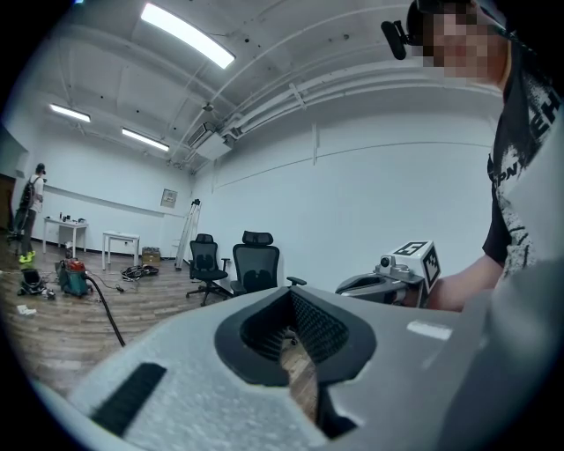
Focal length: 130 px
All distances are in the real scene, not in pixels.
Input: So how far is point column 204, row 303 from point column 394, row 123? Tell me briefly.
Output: Straight-line distance, point column 204, row 303 to point column 394, row 123: 3.44m.
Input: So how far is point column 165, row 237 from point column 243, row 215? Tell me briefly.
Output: Straight-line distance, point column 165, row 237 to point column 243, row 215: 3.41m.
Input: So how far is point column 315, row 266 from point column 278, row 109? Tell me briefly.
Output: Straight-line distance, point column 315, row 266 to point column 278, row 109: 2.05m.
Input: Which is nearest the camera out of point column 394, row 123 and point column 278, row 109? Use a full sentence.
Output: Comparing point column 394, row 123 with point column 278, row 109, the nearer to the camera is point column 394, row 123.
